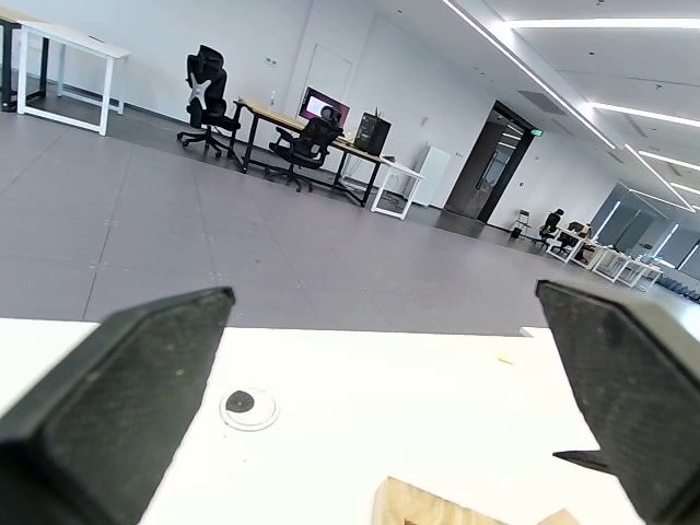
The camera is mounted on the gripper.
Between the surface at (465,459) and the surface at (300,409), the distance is 222 millimeters.
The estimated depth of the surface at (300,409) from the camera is 388 millimeters.
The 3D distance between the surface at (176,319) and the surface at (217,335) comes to 18 millimeters.
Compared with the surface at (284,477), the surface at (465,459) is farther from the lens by 113 millimeters.
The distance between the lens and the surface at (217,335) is 86 millimeters.
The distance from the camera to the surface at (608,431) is 68 millimeters.
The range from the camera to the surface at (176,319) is 70 millimeters.
